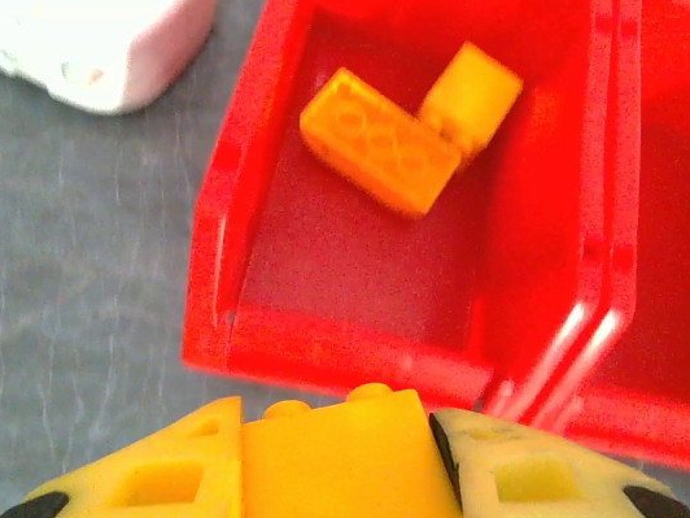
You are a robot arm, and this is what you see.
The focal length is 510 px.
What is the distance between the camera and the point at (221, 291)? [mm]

157 millimetres

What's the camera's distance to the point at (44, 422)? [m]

0.187 metres

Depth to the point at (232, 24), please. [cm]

24.2 centimetres

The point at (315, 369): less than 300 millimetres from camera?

Yes

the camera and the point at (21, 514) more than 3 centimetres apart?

Yes

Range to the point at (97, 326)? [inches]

7.8 inches

